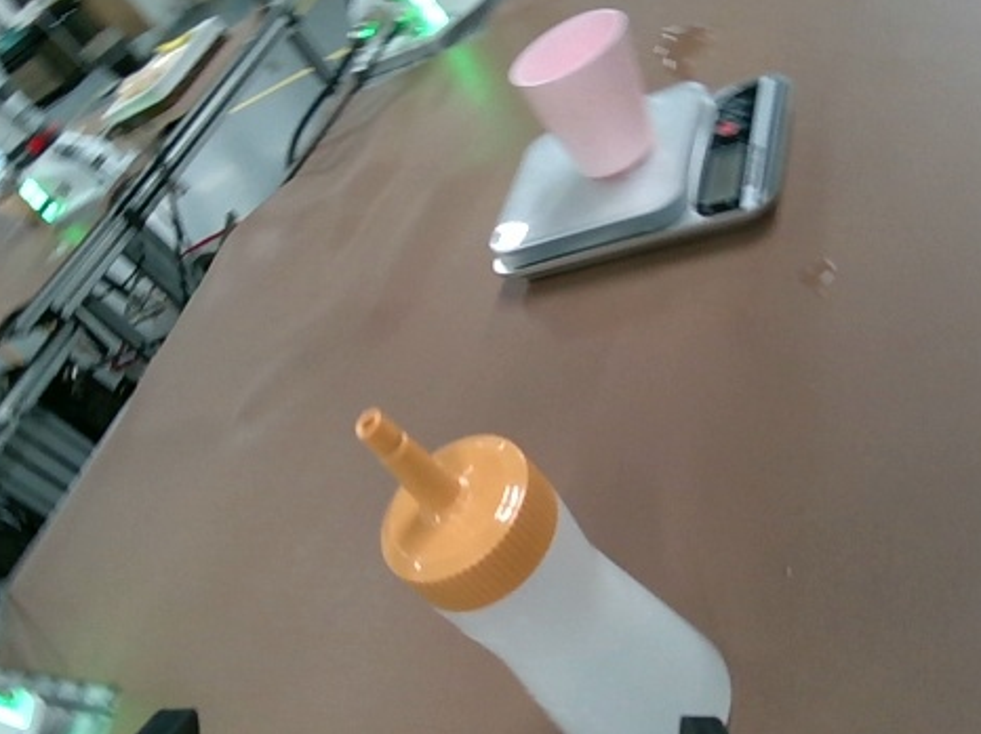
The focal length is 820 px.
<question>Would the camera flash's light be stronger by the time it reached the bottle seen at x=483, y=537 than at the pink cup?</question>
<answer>yes</answer>
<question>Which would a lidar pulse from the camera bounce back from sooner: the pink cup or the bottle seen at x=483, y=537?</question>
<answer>the bottle</answer>
